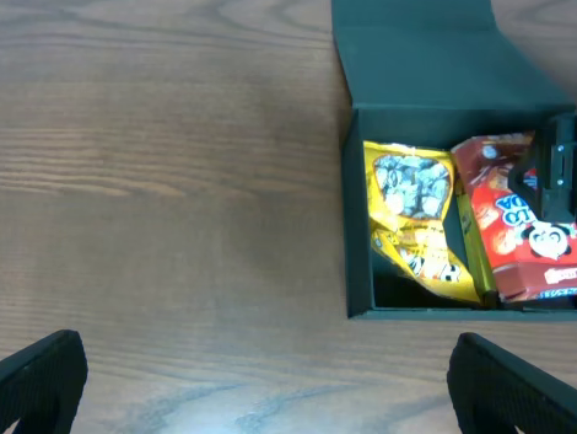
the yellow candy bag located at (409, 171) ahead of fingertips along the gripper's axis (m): 0.292
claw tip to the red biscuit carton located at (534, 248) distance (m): 0.308
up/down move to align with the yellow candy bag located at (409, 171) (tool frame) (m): down by 0.061
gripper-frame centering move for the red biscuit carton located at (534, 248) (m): right by 0.216, then down by 0.092
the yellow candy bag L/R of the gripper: right
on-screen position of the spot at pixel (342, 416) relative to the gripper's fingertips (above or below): below
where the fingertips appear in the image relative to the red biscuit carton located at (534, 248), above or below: below
